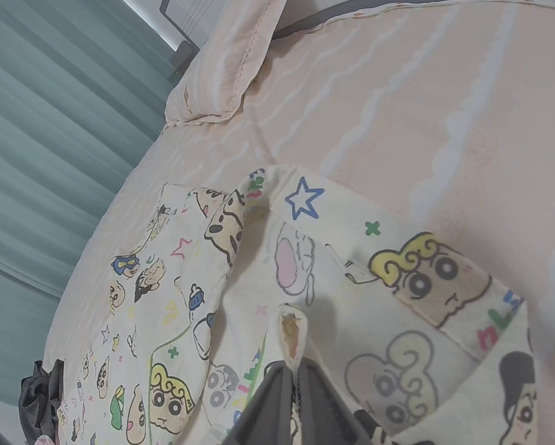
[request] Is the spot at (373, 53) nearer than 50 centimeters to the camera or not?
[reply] Yes
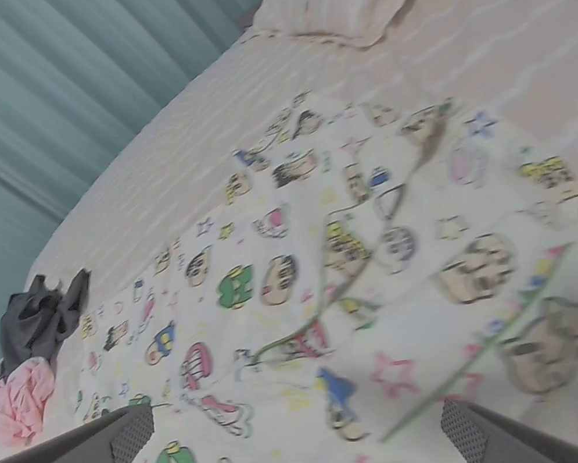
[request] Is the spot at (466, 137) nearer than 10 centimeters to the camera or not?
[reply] No
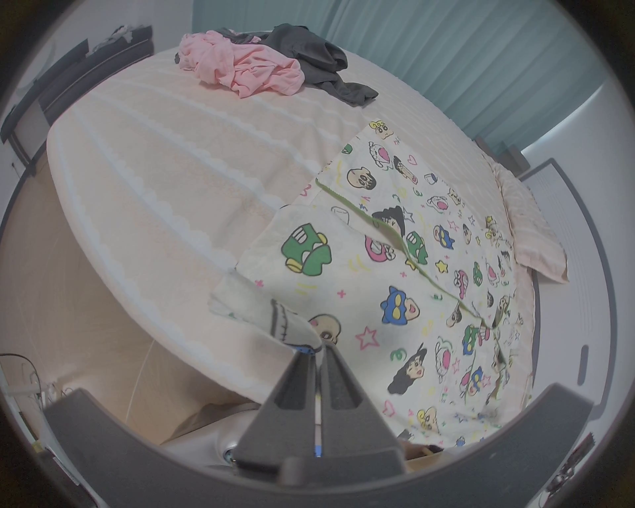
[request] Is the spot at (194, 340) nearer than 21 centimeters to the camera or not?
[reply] Yes
